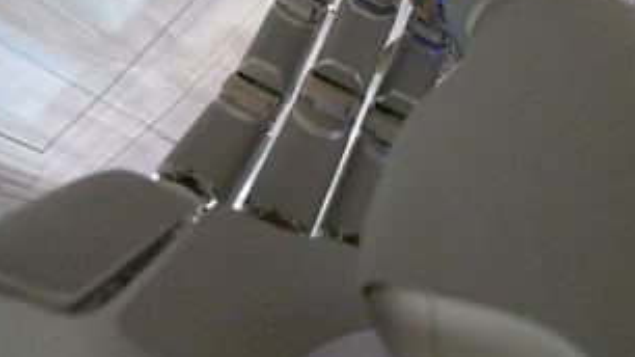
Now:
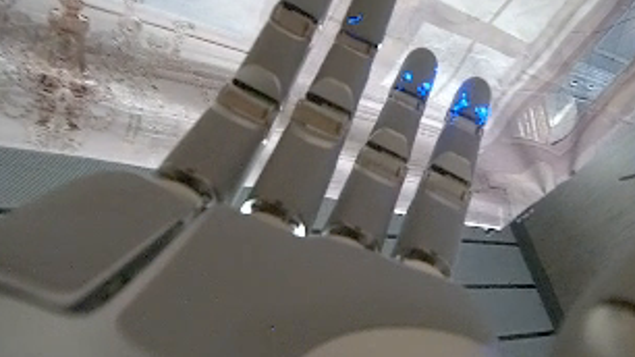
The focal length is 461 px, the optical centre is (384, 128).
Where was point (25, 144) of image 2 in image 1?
out of view
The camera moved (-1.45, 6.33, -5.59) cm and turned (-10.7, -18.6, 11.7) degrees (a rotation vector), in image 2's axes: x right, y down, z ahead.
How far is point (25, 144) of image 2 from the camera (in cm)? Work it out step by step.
Same point in image 1: out of view, so can't triangulate
Depth: about 56.6 cm
